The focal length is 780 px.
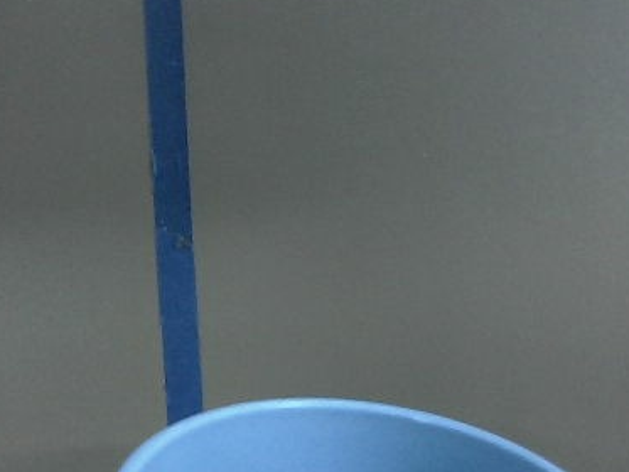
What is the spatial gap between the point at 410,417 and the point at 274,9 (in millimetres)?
115

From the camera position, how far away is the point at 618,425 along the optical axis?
213mm

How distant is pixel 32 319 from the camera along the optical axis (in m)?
0.206

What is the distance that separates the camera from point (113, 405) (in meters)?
0.207

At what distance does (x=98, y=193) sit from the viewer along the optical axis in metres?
0.207

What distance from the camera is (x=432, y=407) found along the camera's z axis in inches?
8.31

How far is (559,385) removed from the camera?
8.37 inches

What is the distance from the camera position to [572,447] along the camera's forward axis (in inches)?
8.38

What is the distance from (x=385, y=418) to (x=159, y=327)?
3.25 inches

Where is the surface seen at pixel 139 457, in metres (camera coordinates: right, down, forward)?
(-0.031, 0.039, 0.133)

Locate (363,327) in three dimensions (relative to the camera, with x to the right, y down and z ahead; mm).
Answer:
(13, 25, 210)

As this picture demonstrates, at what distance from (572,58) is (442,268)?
0.213 feet

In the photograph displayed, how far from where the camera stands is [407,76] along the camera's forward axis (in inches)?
8.30

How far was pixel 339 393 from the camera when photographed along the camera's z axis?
210 mm

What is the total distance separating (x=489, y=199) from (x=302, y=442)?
0.098m

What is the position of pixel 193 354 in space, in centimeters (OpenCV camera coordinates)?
(-3.3, 3.2, 20.8)

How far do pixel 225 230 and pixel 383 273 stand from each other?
0.044 meters

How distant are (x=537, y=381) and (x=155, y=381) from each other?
103 millimetres
